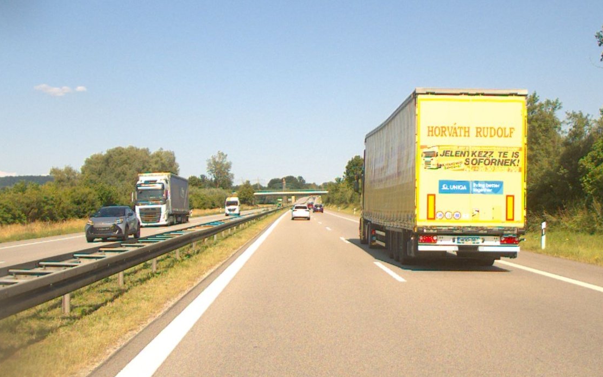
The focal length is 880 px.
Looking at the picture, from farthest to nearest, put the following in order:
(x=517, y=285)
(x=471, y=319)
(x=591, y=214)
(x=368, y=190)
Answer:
(x=591, y=214) > (x=368, y=190) > (x=517, y=285) > (x=471, y=319)

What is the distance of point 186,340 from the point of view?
994 cm

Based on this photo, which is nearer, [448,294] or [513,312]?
[513,312]

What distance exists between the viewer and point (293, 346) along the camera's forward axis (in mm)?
9464

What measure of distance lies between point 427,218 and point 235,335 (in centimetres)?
903

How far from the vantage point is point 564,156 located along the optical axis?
129 feet

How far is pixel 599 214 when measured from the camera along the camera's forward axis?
114 ft

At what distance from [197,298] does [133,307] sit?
171 cm

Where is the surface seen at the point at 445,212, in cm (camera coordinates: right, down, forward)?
(310, 50, 1885)

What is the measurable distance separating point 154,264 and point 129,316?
8.61 meters

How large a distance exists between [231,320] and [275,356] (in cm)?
279

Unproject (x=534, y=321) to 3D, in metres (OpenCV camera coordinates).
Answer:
(3.13, 1.70, 11.72)

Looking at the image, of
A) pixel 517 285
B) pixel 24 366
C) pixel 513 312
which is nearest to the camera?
pixel 24 366

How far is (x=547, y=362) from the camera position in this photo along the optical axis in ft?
28.3

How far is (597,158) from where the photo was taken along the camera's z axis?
3708 centimetres

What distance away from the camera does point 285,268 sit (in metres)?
21.0

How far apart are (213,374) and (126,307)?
507cm

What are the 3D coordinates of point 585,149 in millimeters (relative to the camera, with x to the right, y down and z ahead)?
(12557, -1644, 38704)

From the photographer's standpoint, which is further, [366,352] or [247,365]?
[366,352]

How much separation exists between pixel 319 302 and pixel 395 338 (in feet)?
12.5

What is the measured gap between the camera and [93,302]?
13.4 meters

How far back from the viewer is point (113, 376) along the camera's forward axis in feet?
25.2
